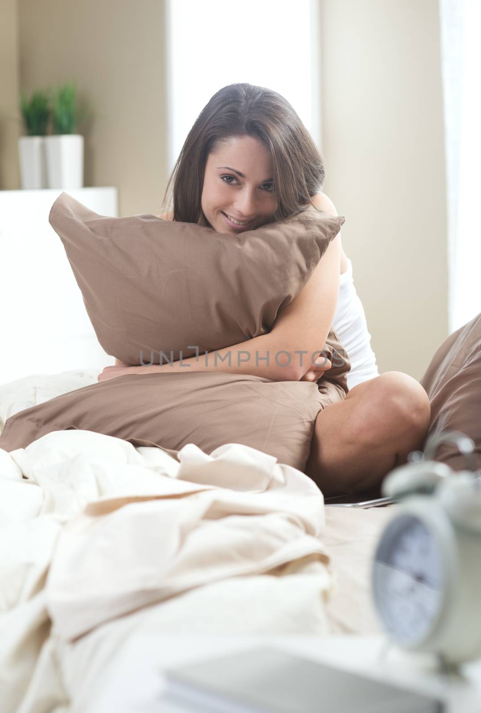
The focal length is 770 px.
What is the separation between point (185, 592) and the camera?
2.29 feet

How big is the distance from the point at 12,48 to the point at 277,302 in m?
3.20

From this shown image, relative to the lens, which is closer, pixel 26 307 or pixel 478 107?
pixel 478 107

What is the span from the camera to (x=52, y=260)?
11.0 feet

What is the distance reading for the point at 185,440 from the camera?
1.31 meters

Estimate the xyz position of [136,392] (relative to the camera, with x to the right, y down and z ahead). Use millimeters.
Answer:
(-186, 65, 1380)

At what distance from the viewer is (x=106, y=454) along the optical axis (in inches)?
46.1

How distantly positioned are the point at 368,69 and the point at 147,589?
273 cm

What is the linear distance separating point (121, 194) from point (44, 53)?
881 millimetres

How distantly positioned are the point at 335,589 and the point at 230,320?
743mm

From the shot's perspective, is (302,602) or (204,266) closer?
(302,602)

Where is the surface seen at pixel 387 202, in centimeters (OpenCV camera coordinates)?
(57, -59, 298)

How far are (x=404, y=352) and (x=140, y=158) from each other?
1566 millimetres

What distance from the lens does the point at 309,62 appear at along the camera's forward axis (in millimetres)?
3180

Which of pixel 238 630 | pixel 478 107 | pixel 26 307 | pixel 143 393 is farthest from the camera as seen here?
pixel 26 307

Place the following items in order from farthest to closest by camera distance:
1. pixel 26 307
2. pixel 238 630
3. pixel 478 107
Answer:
pixel 26 307, pixel 478 107, pixel 238 630

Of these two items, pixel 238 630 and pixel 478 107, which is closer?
pixel 238 630

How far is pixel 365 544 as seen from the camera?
917 mm

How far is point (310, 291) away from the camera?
1496mm

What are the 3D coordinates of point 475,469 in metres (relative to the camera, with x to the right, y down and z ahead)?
(0.36, 0.17, 1.18)

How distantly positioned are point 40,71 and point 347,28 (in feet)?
5.54

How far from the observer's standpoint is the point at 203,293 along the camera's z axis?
140 cm

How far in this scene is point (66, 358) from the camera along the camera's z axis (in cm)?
344
